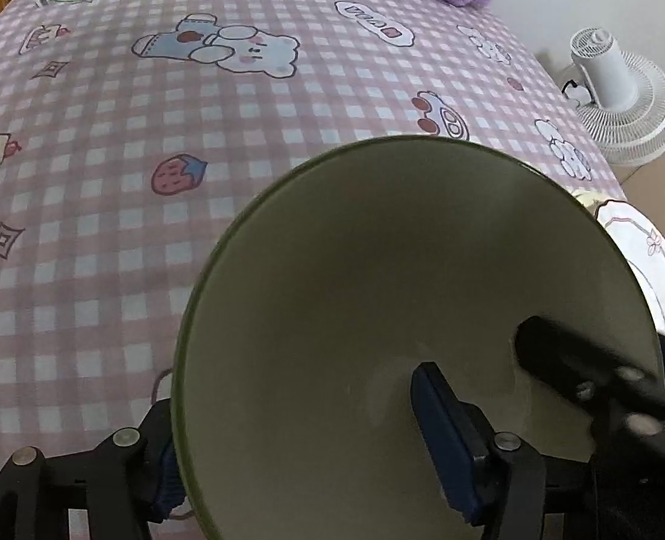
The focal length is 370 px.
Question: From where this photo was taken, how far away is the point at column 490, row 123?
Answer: 282 millimetres

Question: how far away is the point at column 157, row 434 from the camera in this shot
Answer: 75 millimetres

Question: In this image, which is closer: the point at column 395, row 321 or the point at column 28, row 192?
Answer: the point at column 395, row 321

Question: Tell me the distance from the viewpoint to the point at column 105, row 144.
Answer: 181 millimetres

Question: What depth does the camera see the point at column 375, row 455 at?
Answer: 103 millimetres

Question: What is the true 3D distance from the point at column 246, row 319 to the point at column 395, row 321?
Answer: 52 millimetres

